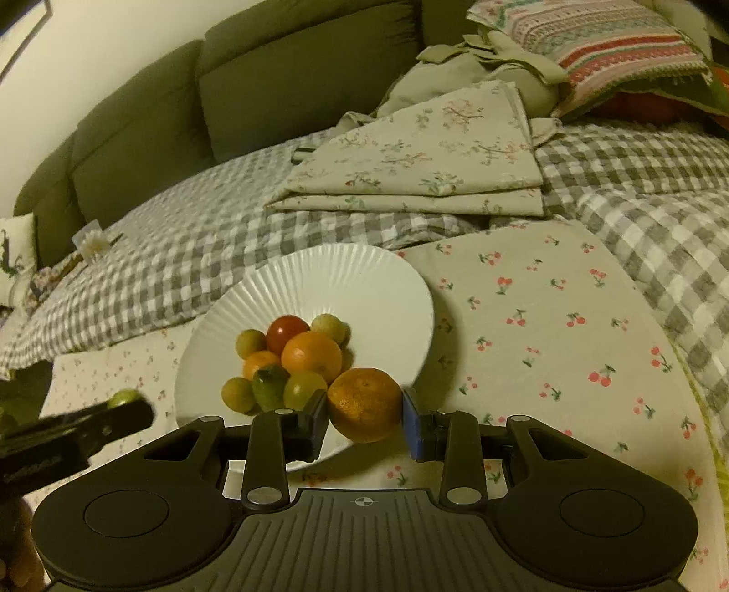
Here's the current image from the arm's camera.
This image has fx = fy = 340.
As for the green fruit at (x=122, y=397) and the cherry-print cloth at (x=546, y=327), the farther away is the cherry-print cloth.
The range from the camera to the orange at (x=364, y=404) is 120 millimetres.
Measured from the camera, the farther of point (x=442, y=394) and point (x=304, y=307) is point (x=304, y=307).
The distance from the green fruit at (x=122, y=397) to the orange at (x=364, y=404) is 137 millimetres.
